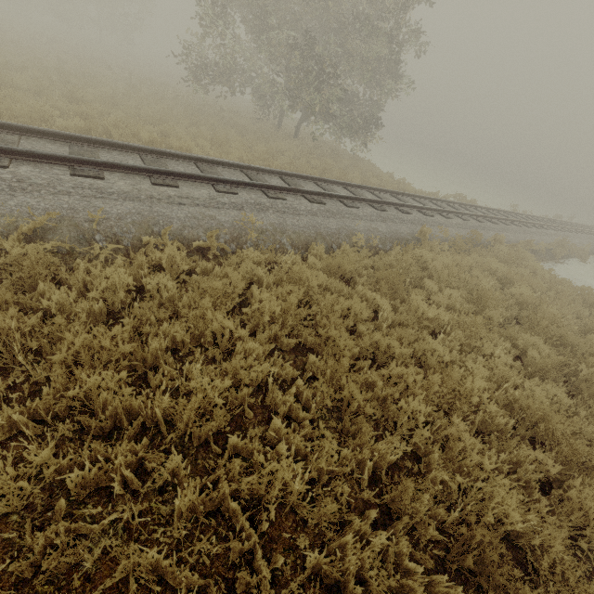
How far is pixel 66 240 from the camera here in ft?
14.8

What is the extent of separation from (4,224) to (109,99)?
12.3 meters

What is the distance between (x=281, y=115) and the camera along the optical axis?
19.7 m

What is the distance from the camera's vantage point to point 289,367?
4.04 meters

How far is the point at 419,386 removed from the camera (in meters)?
4.12

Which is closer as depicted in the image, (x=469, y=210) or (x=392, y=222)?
(x=392, y=222)

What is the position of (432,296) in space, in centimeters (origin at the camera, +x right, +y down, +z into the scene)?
(308, -1, 678)

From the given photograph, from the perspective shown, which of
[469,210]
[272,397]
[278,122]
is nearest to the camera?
[272,397]

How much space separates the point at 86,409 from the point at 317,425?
2.49 meters

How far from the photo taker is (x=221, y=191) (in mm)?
7105

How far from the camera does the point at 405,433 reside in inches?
150

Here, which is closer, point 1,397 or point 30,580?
point 30,580

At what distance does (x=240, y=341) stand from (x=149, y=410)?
128 centimetres

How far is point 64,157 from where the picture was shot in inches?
223

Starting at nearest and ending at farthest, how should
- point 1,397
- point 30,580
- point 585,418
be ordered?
point 30,580
point 1,397
point 585,418

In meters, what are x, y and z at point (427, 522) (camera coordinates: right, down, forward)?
(1.28, 2.21, 2.91)

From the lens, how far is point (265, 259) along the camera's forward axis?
240 inches

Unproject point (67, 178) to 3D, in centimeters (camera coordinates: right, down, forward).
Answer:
(-421, -217, 544)

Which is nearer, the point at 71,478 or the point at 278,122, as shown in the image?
the point at 71,478

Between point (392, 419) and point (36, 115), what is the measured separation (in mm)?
11380

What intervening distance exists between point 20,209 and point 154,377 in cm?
362

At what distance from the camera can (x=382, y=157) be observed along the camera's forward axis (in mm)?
33812

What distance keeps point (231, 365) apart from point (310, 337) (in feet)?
4.74
